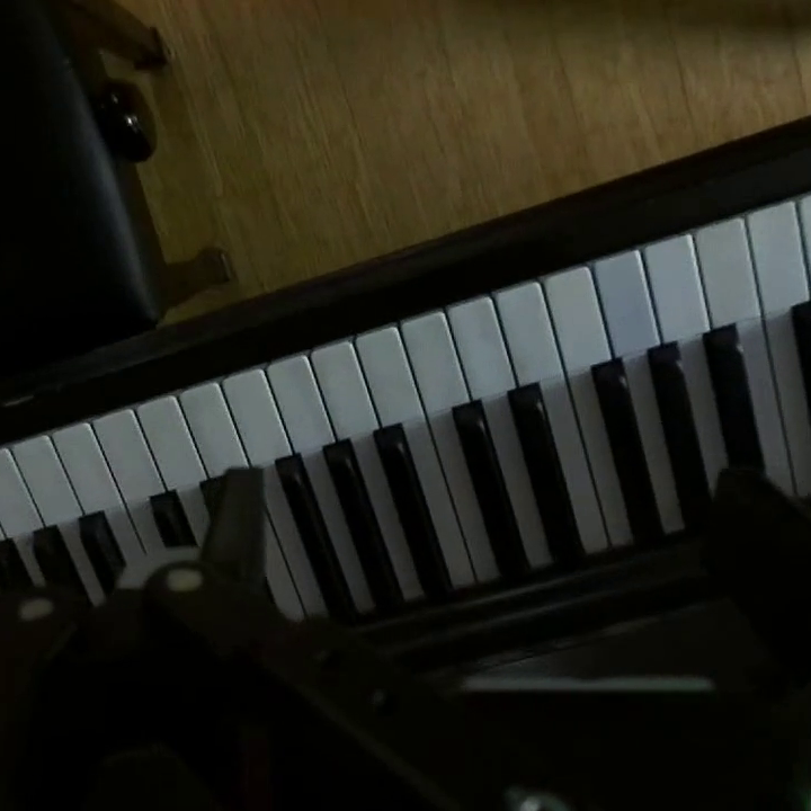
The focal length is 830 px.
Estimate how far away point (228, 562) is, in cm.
12.4
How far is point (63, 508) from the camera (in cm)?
43.9
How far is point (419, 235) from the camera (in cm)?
112.0
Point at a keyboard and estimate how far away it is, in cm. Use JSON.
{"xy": [758, 311], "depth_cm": 38.8}
